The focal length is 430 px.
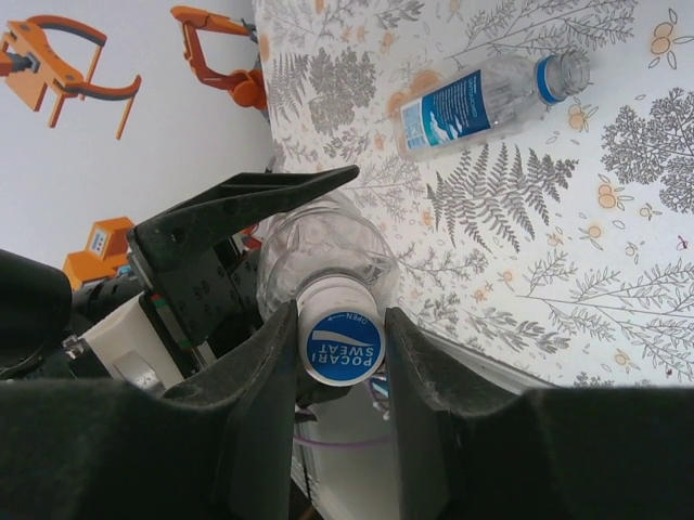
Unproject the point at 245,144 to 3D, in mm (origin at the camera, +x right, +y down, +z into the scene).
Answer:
(-185, -203, 760)

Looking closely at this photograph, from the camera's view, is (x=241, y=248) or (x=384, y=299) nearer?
(x=384, y=299)

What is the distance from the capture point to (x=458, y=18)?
358mm

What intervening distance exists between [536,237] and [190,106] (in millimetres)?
591

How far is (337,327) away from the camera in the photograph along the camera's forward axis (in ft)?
0.445

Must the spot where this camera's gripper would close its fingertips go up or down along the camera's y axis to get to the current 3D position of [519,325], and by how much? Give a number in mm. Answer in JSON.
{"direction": "down", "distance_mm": 41}

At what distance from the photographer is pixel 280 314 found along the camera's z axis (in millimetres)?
130

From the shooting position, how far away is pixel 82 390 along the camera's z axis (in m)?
0.034

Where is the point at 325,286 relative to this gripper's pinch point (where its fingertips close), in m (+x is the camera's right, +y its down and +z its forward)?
(-0.006, -0.009, 0.002)

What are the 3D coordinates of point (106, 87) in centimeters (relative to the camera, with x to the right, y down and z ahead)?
(-36.0, -25.4, 62.7)

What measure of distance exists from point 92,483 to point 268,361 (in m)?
0.059

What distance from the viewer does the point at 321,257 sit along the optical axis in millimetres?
177

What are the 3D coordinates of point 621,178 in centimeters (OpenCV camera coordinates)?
(18.2, -5.4, 28.2)

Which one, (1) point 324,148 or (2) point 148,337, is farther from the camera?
(1) point 324,148

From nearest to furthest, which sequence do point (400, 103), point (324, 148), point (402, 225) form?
point (400, 103), point (402, 225), point (324, 148)

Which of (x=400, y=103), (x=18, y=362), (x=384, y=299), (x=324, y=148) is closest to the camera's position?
(x=384, y=299)

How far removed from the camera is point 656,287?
0.281 meters

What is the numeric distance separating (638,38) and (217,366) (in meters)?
0.306

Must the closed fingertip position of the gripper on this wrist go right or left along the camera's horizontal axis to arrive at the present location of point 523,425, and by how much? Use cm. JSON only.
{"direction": "right", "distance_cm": 1.9}

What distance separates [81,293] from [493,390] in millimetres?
246

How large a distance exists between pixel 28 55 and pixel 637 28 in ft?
2.288

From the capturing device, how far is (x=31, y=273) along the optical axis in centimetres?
21.1

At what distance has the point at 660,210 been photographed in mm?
268

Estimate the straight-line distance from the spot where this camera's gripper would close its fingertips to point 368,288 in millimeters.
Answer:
15

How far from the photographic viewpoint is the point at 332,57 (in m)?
0.520

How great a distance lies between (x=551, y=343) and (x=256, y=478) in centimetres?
33.9

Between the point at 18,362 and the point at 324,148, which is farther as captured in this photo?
the point at 324,148
